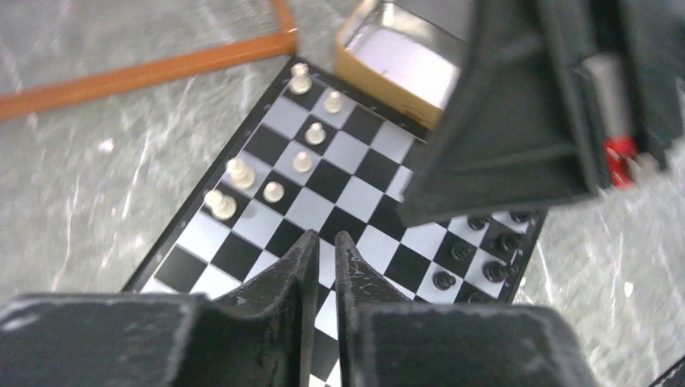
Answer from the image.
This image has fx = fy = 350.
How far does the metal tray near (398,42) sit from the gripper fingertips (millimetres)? 288 millimetres
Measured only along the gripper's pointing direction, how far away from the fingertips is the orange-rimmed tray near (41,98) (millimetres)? 165 millimetres
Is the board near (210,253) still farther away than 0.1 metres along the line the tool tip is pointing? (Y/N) N
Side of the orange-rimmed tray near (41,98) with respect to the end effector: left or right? left
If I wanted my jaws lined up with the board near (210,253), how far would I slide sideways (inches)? left 4.0 inches
